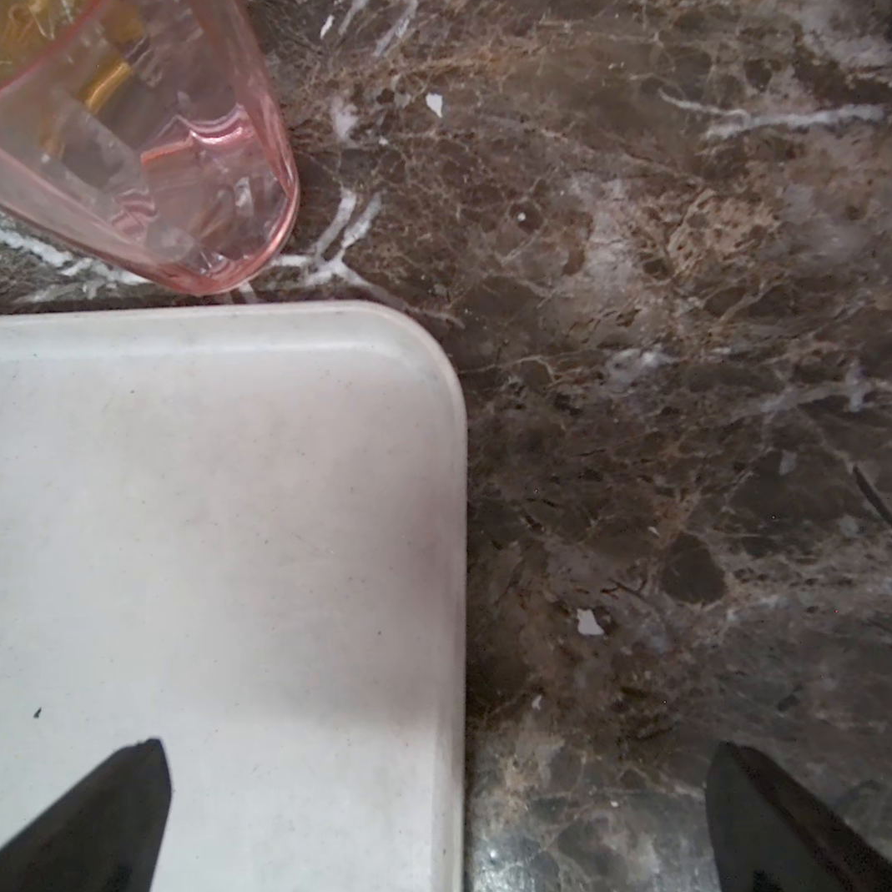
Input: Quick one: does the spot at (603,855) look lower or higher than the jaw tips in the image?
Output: Lower.
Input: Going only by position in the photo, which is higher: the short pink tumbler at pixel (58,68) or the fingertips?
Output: The short pink tumbler at pixel (58,68).
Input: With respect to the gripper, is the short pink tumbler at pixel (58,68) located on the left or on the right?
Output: Left.
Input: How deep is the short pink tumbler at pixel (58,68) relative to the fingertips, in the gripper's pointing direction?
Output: 1.9 inches.
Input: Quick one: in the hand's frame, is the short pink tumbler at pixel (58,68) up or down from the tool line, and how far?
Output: Up 3.9 inches.
